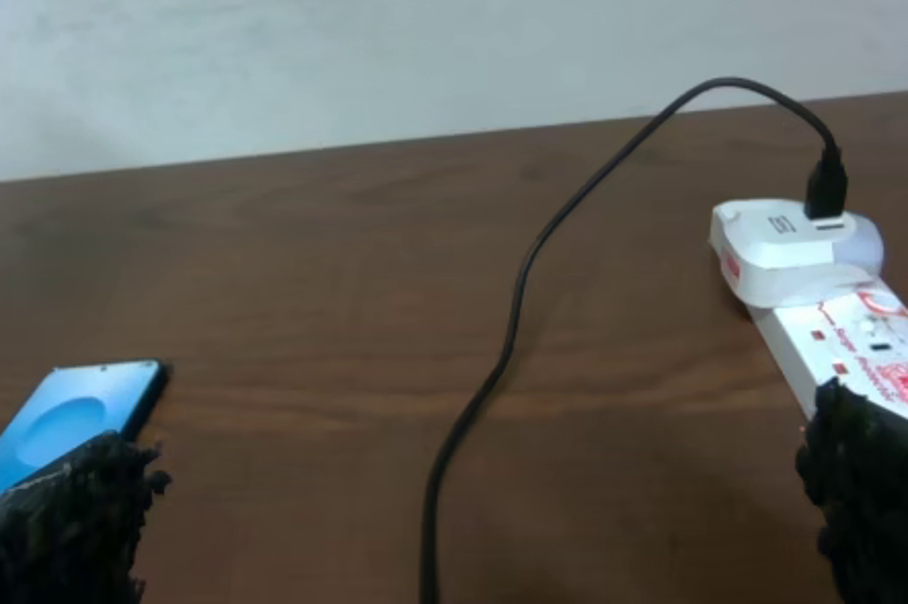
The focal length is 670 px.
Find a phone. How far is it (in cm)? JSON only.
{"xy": [91, 399], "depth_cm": 35.7}
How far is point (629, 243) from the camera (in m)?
0.434
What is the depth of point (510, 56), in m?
0.573
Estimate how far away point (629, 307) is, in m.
0.381
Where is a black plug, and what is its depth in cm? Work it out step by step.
Location: (826, 185)
Endpoints: (822, 218), (832, 147)
Size in the image = sqrt((832 - 822)^2 + (218 - 147)^2) = 72 px
True size ≈ 3.5 cm
Depth = focal length * true size / size in the image = 670 * 3.5 / 72 = 32.6 cm
